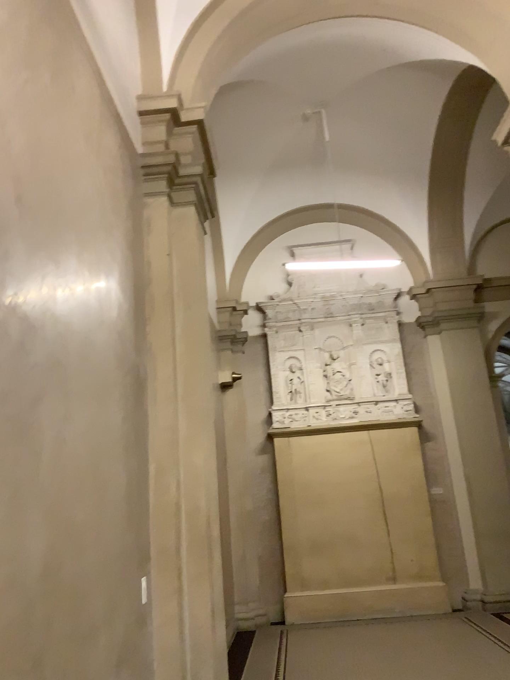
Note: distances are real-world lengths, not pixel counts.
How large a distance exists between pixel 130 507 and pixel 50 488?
48.9 inches

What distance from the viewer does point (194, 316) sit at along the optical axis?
4.28m

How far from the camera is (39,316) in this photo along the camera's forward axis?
225 cm

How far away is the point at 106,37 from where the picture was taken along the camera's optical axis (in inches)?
143

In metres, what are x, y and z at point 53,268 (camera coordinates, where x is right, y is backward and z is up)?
(-0.87, -2.44, 0.30)

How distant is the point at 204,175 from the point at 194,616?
10.8ft

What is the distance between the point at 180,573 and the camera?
12.0 ft

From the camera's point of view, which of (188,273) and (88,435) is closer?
(88,435)

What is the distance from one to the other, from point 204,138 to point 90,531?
3.32 meters

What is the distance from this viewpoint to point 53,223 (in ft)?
8.11

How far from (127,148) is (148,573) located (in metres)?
2.89

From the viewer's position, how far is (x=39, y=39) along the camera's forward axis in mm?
2492

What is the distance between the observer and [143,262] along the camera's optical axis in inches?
163

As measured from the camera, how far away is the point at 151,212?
432 centimetres

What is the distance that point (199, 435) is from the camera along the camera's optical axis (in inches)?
158

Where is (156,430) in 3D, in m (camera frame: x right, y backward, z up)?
(-0.67, -3.85, -0.63)

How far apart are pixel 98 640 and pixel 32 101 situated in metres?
2.37

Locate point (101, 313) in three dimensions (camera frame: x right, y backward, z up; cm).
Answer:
(-84, -306, 13)

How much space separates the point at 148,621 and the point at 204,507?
0.83 m
